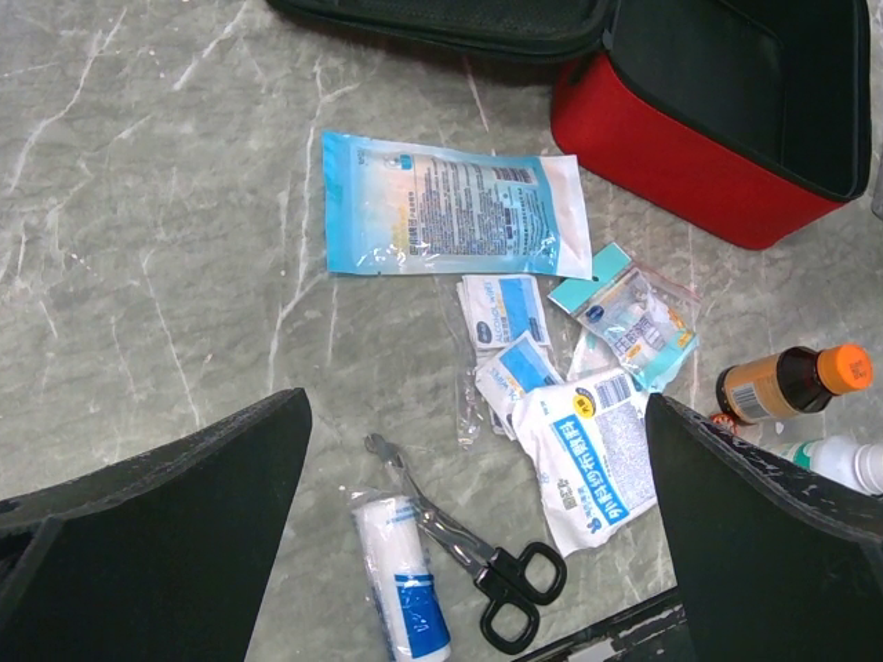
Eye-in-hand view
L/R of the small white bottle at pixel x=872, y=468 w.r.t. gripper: right
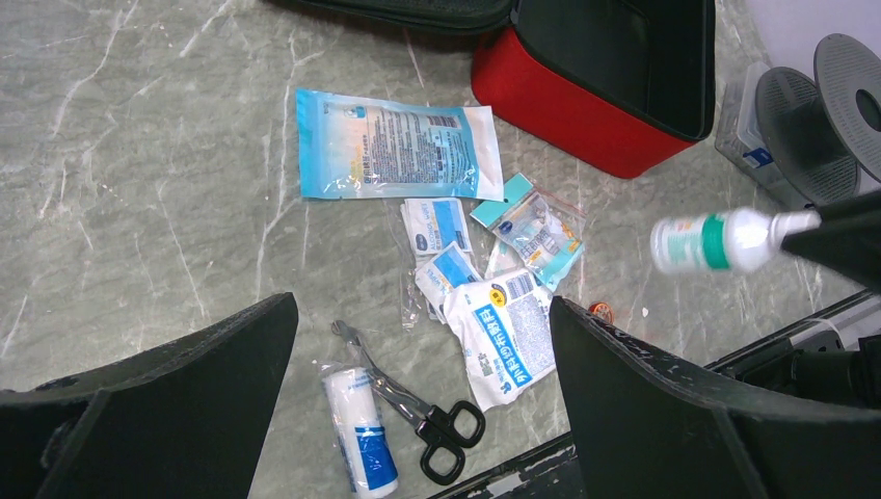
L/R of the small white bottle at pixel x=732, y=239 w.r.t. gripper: right
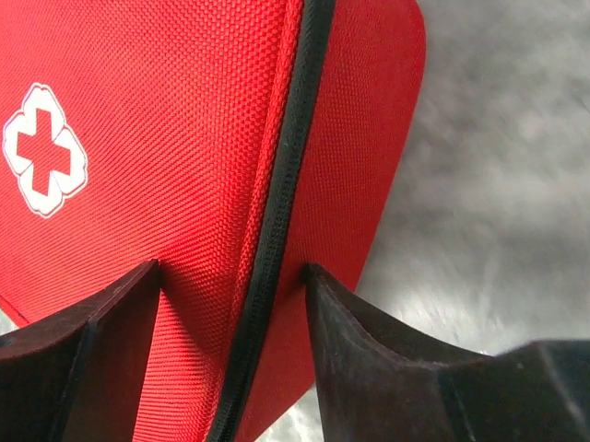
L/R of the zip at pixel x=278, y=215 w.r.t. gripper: right
